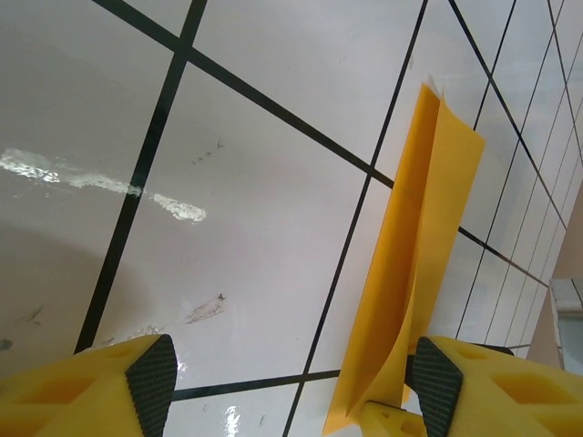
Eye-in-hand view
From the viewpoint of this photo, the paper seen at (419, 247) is 212 millimeters away.
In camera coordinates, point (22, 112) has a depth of 75 millimeters.
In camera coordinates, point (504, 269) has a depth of 370 millimeters.
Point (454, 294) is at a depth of 281 millimeters.
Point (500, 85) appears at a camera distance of 255 millimeters.
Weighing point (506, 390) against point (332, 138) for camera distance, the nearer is point (506, 390).
